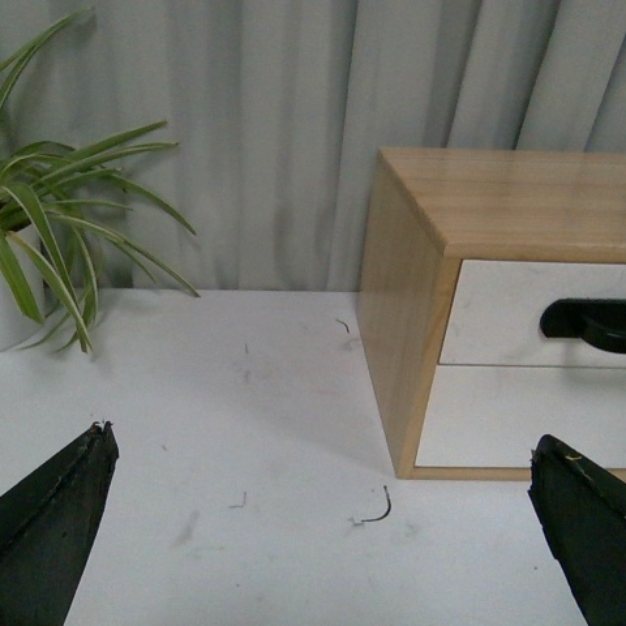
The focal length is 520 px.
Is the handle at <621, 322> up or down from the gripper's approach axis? Down.
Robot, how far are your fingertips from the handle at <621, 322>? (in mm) 315 millimeters.
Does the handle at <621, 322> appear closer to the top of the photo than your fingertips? Yes.
